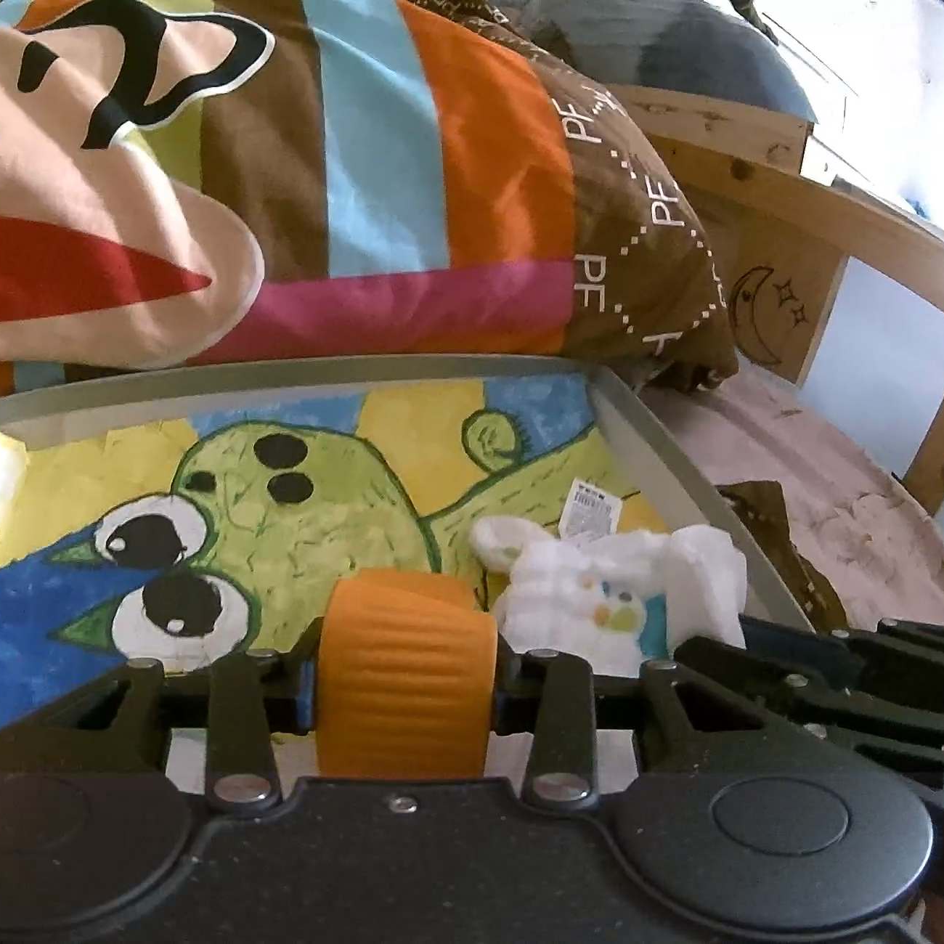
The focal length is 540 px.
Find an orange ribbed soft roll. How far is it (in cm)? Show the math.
Position in the image: (406, 647)
Edge pixels: (318, 671), (493, 680)
Apparent span = sqrt((493 - 318)^2 + (680 - 671)^2) = 175 px
Actual span: about 3.5 cm
Depth = focal length * actual span / apparent span = 540 * 3.5 / 175 = 10.8 cm
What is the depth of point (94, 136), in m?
0.192
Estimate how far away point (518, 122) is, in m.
0.247
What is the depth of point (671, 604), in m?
0.164
